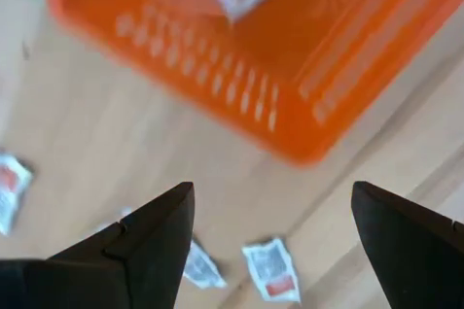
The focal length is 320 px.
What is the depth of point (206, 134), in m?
0.181
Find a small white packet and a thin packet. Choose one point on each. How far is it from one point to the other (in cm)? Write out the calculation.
Small white packet: pixel (269, 259), depth ≈ 22.3 cm
Thin packet: pixel (3, 177), depth ≈ 20.0 cm
Gap across the image ≈ 18.3 cm
Depth gap = 22.3 - 20.0 = 2.3 cm
Total distance = sqrt(gap across the image^2 + depth gap^2) = sqrt(18.3^2 + 2.3^2) = 18.4 cm
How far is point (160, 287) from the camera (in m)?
0.076
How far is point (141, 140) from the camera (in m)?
0.185
